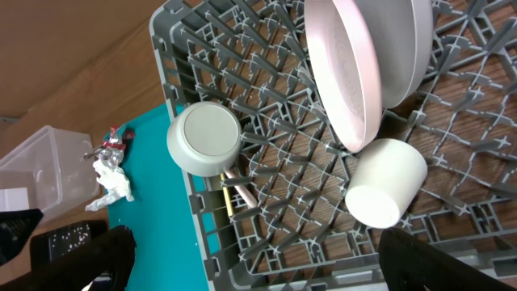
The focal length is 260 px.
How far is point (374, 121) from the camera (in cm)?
22.5
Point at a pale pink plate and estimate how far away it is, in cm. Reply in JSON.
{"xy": [340, 44], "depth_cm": 31.7}
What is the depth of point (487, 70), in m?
0.321
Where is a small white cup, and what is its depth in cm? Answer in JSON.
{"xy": [390, 174], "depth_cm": 27.2}
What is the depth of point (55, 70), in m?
0.703
